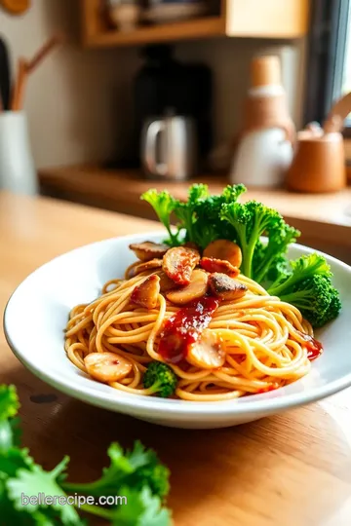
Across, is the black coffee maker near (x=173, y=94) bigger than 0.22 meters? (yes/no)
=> No
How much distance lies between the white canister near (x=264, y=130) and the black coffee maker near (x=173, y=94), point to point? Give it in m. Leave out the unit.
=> 0.27
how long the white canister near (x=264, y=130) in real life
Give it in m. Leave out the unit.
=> 0.20
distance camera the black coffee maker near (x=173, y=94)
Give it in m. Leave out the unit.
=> 1.51
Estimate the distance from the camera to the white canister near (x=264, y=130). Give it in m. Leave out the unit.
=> 1.30
